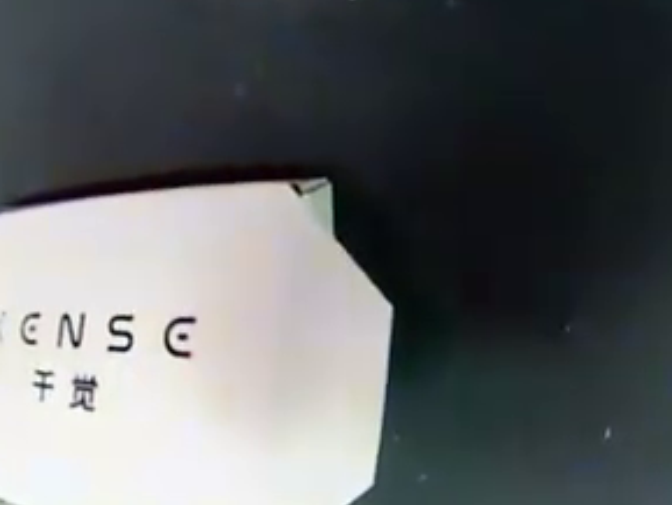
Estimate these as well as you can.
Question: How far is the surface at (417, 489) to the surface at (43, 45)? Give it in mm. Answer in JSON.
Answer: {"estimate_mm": 321}

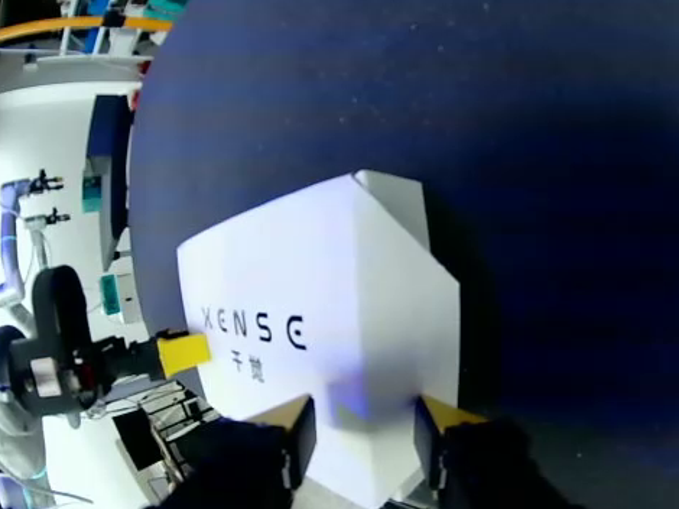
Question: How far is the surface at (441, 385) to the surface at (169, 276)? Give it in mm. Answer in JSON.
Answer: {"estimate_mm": 399}

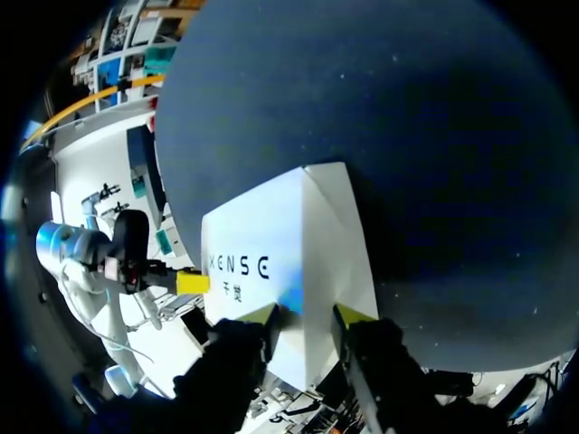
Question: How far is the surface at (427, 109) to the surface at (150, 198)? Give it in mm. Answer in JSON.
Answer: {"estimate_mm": 1731}

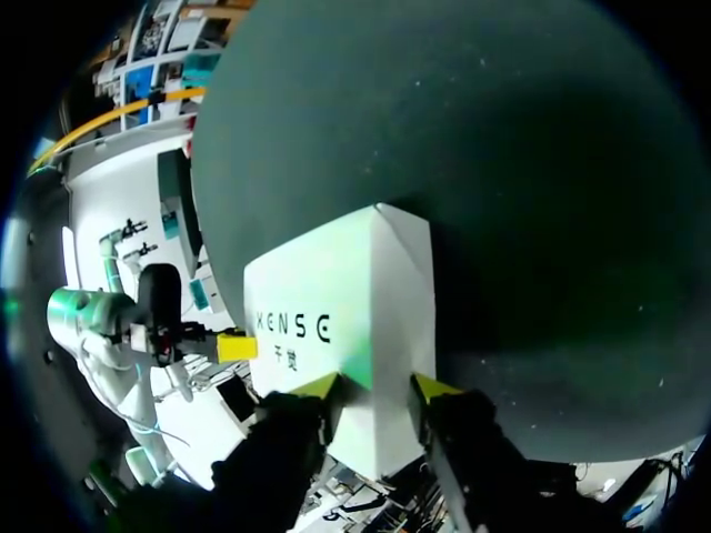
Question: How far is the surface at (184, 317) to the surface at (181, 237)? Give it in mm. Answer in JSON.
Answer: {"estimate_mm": 1540}

